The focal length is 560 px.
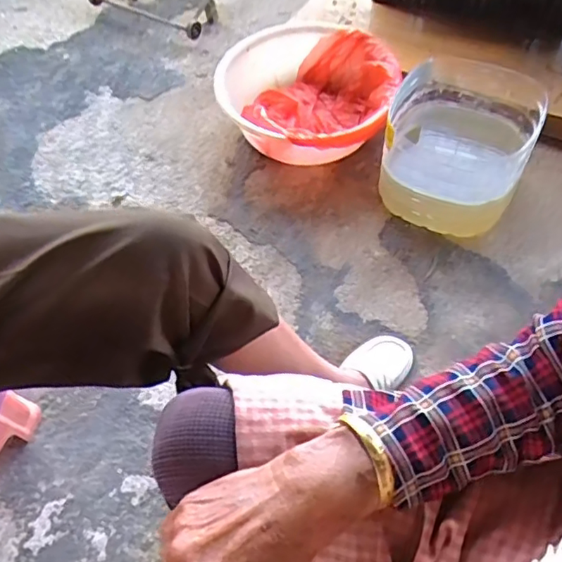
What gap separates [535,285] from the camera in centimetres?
95.4

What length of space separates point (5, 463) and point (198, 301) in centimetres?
52.1

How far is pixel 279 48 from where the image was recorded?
3.943 feet

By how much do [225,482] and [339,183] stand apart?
83.1 centimetres

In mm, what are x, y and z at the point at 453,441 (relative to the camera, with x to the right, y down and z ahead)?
(112, 105, 363)

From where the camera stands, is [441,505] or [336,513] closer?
[336,513]

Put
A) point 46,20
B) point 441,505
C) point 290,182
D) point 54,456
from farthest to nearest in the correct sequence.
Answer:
point 46,20
point 290,182
point 54,456
point 441,505

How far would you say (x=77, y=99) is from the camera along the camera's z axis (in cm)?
128.6

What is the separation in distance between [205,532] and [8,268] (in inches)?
12.16

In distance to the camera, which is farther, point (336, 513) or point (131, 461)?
point (131, 461)

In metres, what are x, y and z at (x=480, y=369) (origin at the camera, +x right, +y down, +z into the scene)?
(0.137, 0.061, 0.384)

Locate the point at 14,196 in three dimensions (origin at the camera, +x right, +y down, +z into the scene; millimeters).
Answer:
(-546, -172, 1144)

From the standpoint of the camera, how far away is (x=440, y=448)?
1.191 feet

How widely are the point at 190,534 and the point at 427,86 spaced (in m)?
0.892

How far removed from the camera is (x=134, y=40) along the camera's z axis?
1.416 meters

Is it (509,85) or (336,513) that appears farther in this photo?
(509,85)

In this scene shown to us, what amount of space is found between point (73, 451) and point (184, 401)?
0.537 meters

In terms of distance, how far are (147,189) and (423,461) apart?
3.064ft

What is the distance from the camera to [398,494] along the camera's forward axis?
357mm

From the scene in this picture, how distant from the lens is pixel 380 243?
1028 millimetres

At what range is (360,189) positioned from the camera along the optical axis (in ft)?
3.672

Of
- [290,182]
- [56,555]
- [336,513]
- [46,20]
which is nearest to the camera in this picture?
[336,513]

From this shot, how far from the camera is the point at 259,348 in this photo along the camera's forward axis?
679 millimetres
